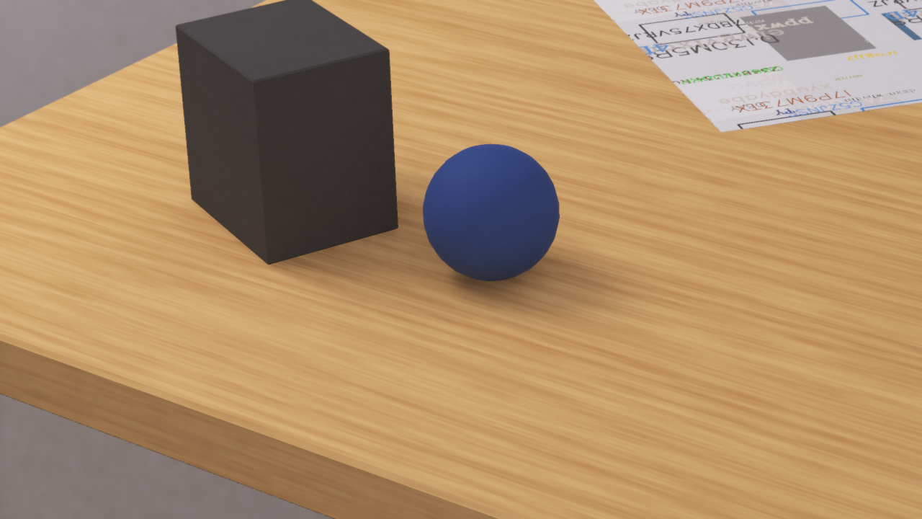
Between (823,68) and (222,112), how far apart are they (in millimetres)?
334

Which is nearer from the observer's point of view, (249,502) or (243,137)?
(243,137)

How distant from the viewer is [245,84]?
98.7cm

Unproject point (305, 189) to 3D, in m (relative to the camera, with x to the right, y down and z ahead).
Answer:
(-0.066, -0.030, 1.011)

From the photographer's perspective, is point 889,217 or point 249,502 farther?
point 249,502

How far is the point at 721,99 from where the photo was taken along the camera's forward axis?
1160mm

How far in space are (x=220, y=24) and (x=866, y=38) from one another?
36.4cm

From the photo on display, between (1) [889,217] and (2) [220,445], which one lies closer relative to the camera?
(2) [220,445]

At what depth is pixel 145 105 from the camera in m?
1.178

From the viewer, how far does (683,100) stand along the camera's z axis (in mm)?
1161

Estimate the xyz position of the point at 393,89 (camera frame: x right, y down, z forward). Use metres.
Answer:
(-0.033, -0.084, 1.186)

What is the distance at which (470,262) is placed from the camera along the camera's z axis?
3.191 feet

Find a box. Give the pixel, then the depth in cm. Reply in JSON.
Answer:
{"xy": [288, 127], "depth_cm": 99.5}

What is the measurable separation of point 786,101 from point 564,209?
0.159 metres

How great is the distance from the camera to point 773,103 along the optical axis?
1.154 metres

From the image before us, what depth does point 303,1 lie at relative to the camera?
1.059 metres

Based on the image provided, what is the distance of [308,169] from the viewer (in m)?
1.008

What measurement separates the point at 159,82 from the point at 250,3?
0.500 meters
